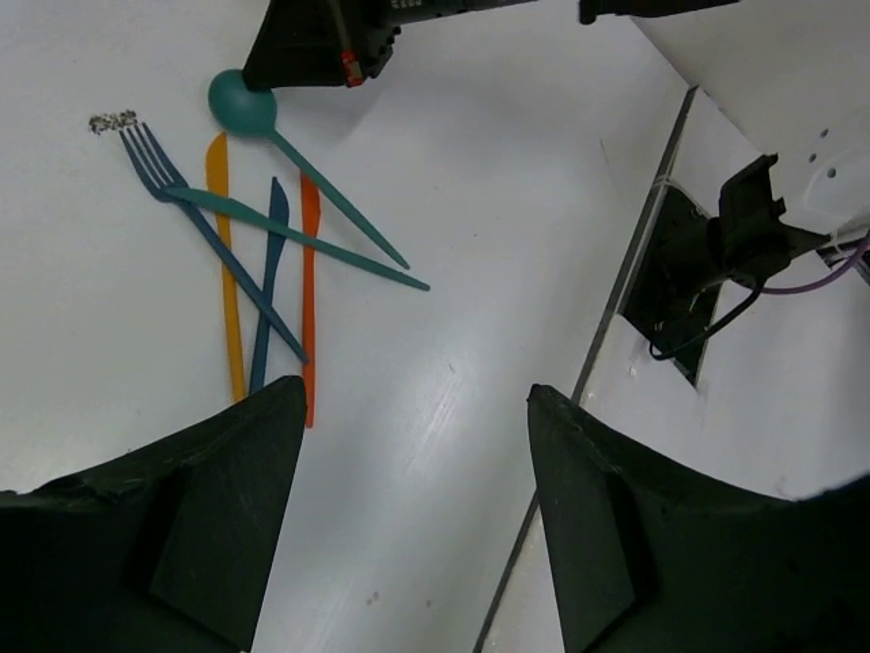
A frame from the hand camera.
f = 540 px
[request] How big is the gap between the gripper tips and the blue fork at (159, 185)?
Options: 153.8 cm | 48.0 cm | 85.9 cm | 26.8 cm
[reply] 26.8 cm
[request] Along the gripper's pointing direction, how far is the fingertip plane from the orange knife at (227, 272)?
Options: 8.2 cm | 15.9 cm
[reply] 15.9 cm
[request] If I wanted my jaws lined up with the orange knife at (227, 272), how far would I slide sideways?
Options: left by 12.6 cm | right by 12.6 cm
[reply] left by 12.6 cm
